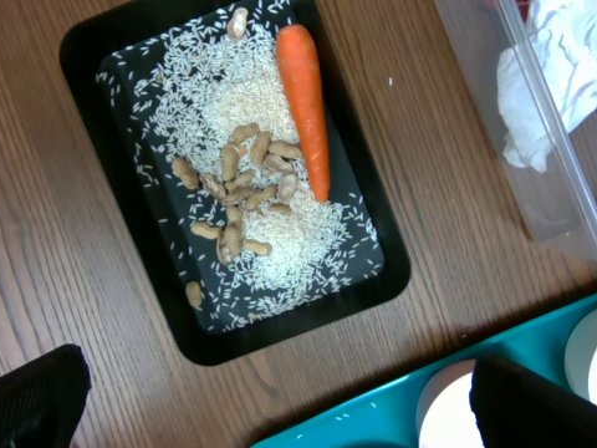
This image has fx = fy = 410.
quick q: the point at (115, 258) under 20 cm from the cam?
Nope
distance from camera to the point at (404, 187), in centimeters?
33.8
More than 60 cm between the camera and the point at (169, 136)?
Nope
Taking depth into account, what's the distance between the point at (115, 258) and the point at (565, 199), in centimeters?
33.8
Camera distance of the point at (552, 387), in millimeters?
76
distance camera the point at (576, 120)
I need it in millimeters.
312
